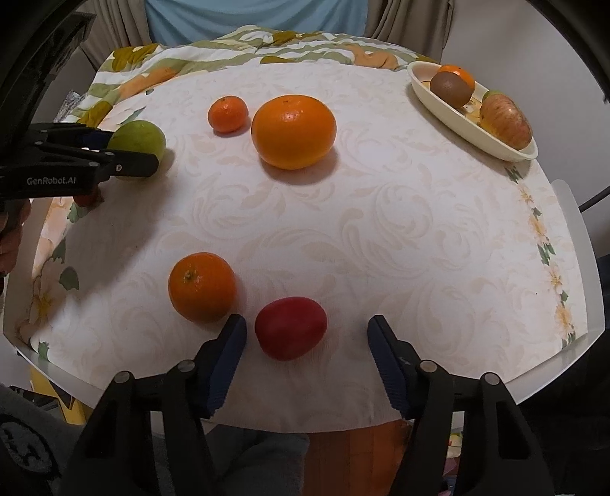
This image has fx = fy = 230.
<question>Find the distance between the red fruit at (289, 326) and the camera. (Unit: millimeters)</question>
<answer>Roughly 100 millimeters.</answer>
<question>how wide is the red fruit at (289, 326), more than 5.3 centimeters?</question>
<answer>no</answer>
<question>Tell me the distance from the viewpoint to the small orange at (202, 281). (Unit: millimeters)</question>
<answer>101 millimeters.</answer>
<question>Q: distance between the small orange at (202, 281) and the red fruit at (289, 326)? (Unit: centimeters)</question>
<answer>About 4.5 centimeters, straight-line.</answer>
